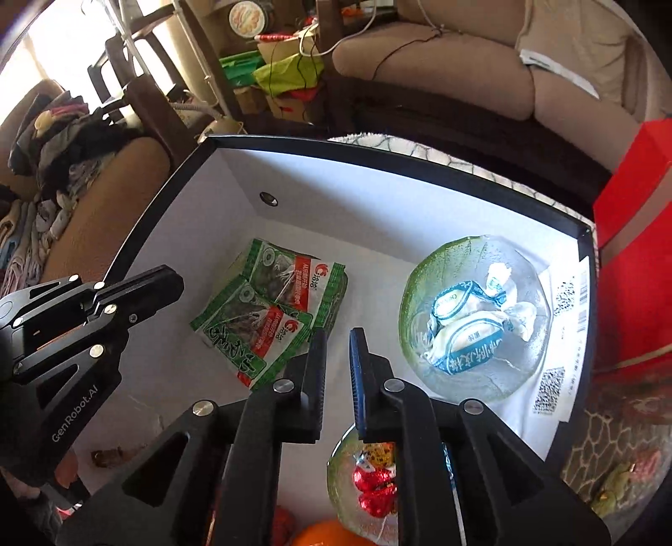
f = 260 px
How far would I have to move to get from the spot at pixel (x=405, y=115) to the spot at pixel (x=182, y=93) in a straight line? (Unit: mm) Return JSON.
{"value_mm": 981}

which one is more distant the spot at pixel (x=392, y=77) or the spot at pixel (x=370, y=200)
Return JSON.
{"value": "spot at pixel (x=392, y=77)"}

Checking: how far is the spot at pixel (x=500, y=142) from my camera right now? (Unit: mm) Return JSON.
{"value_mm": 604}

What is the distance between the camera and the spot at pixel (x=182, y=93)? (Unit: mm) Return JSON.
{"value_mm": 828}

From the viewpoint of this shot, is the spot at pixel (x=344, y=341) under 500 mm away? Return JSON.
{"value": true}

